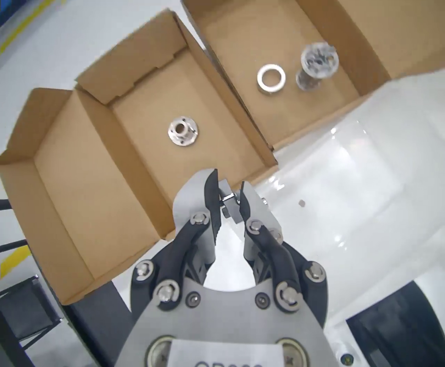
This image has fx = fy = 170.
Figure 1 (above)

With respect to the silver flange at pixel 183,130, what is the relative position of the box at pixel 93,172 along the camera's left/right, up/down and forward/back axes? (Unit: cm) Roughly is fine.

Left: 15 cm, down: 8 cm, back: 3 cm

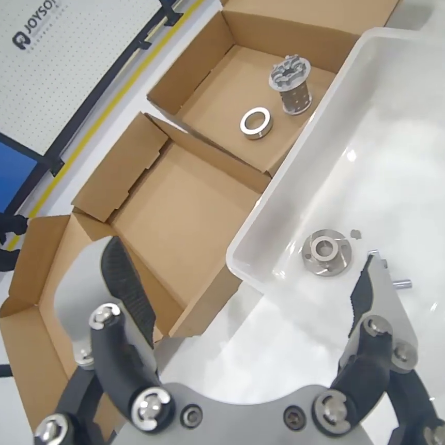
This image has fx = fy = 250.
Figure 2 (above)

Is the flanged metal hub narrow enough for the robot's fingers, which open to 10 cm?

Yes

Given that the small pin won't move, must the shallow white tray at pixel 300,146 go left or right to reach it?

Right

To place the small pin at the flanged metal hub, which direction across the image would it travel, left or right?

Left

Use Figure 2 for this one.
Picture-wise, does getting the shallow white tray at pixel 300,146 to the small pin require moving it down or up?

Down

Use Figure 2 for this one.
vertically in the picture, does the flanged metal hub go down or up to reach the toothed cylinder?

Up

